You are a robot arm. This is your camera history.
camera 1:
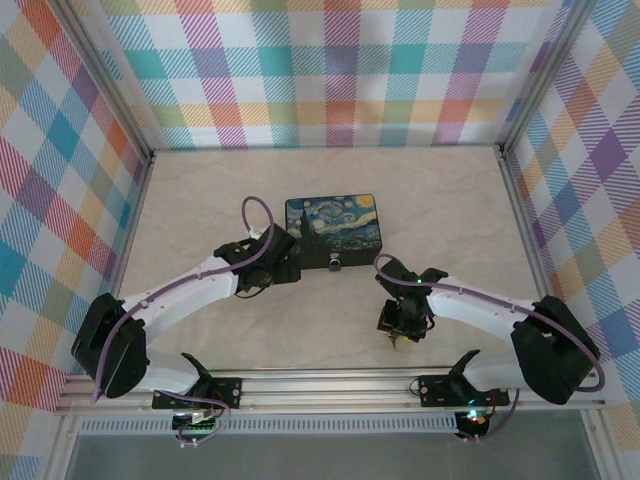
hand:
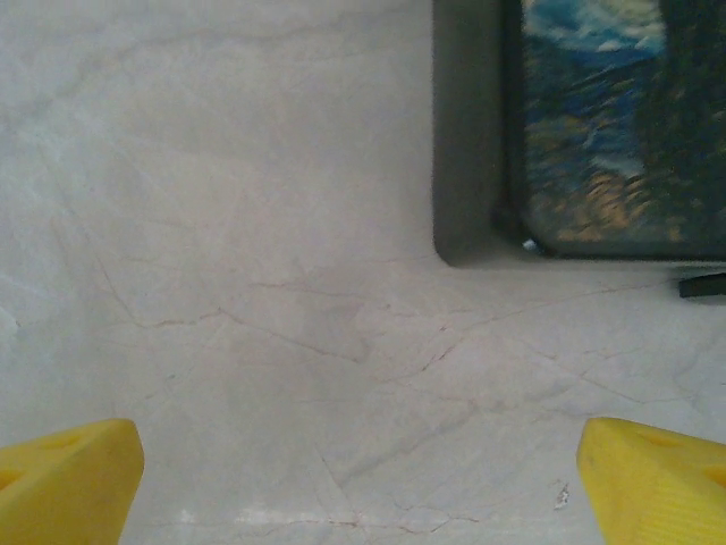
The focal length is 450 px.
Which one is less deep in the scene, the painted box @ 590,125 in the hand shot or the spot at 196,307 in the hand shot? the painted box @ 590,125 in the hand shot
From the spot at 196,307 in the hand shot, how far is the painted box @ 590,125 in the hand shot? about 153 mm
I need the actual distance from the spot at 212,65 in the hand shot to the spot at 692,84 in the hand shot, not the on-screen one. about 170 mm
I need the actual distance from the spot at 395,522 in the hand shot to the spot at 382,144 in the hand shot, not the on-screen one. about 159 mm
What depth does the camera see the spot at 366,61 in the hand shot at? about 192 mm
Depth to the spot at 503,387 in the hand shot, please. about 189 mm
